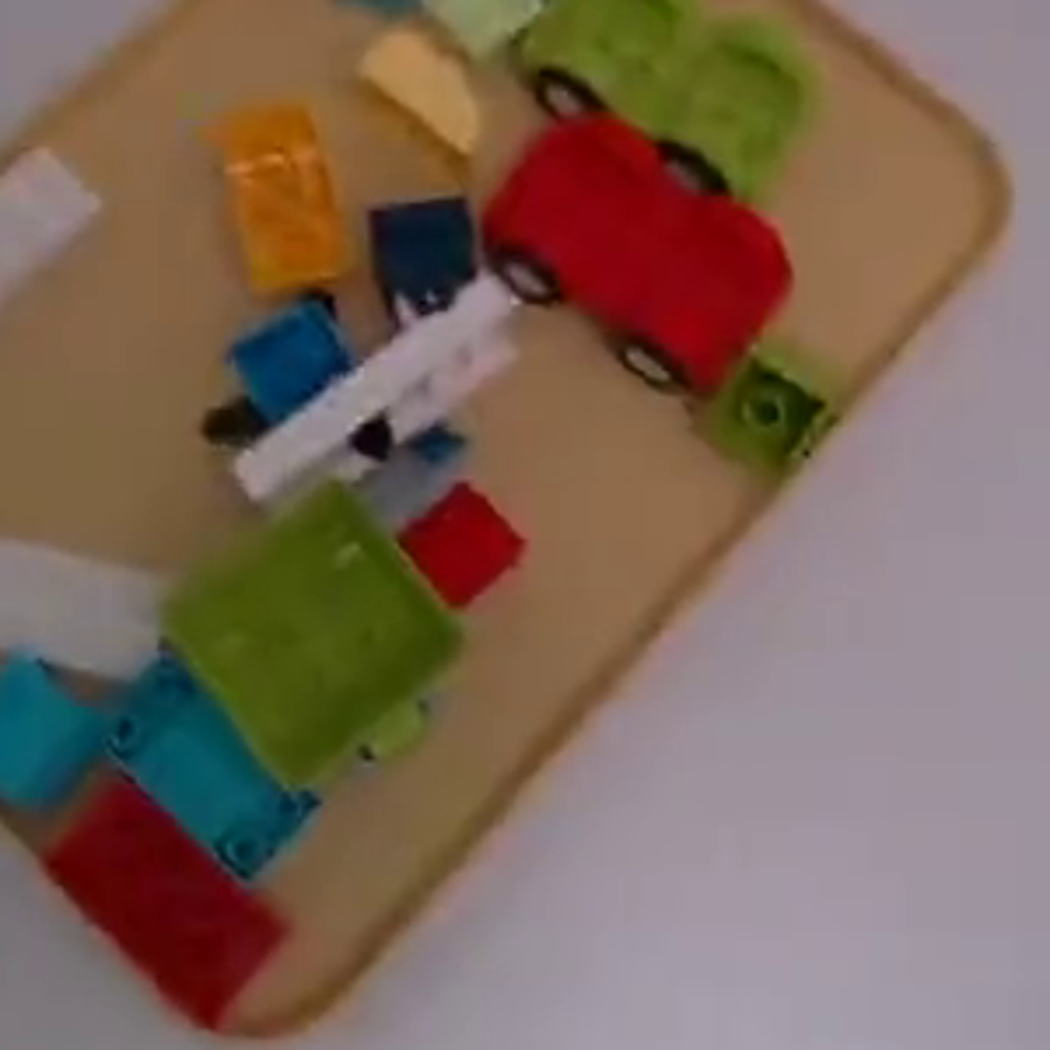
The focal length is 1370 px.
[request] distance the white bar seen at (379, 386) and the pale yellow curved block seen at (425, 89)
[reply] ~10.5 centimetres
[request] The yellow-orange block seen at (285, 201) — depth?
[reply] ~43.7 centimetres
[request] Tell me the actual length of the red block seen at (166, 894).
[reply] ~6.4 centimetres
